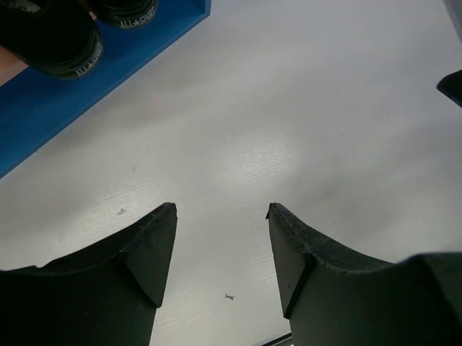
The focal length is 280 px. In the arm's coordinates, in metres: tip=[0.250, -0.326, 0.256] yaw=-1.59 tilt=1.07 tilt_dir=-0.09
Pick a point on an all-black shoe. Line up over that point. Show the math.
All-black shoe: pixel (52, 34)
Where the gripper would land: (204, 219)
Offset right in the picture ≈ -0.124 m
Offset up in the picture ≈ 0.133 m
Picture right, in the arm's axes = (cos(yaw), sin(yaw)) = (cos(-1.59), sin(-1.59)) = (-0.019, -1.000)
Picture up, in the arm's axes = (-sin(yaw), cos(yaw)) = (1.000, -0.019)
Move = offset right × picture right + offset up × picture up = -0.124 × (-0.019, -1.000) + 0.133 × (1.000, -0.019) = (0.135, 0.121) m
Goal = tip + move = (0.250, -0.326) + (0.135, 0.121) = (0.385, -0.205) m
Distance to move = √(0.135² + 0.121²) = 0.181 m
Lined up before the move (within 0.02 m)? 0.181 ≥ 0.02, so no
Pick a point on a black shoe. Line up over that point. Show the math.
Black shoe: pixel (119, 14)
Where the gripper would land: (204, 219)
Offset right in the picture ≈ -0.082 m
Offset up in the picture ≈ 0.171 m
Picture right, in the arm's axes = (cos(yaw), sin(yaw)) = (cos(-1.59), sin(-1.59)) = (-0.019, -1.000)
Picture up, in the arm's axes = (-sin(yaw), cos(yaw)) = (1.000, -0.019)
Move = offset right × picture right + offset up × picture up = -0.082 × (-0.019, -1.000) + 0.171 × (1.000, -0.019) = (0.173, 0.079) m
Goal = tip + move = (0.250, -0.326) + (0.173, 0.079) = (0.423, -0.247) m
Distance to move = √(0.173² + 0.079²) = 0.190 m
Lined up before the move (within 0.02 m)? 0.190 ≥ 0.02, so no
